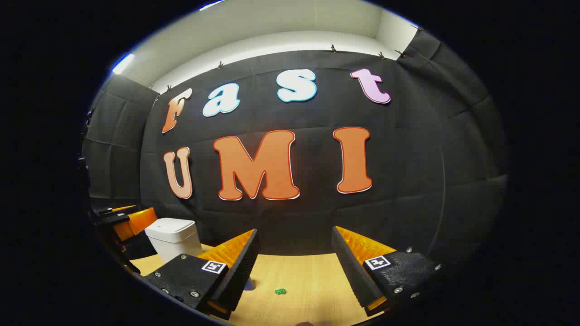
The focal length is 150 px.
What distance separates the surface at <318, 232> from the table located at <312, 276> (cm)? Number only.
25.5

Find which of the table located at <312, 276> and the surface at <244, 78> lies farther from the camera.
surface at <244, 78>

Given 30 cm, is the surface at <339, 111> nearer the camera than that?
No.

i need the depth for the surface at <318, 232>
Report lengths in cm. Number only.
61.5

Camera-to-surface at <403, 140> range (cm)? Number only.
57.2

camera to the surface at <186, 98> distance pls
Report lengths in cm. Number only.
60.2

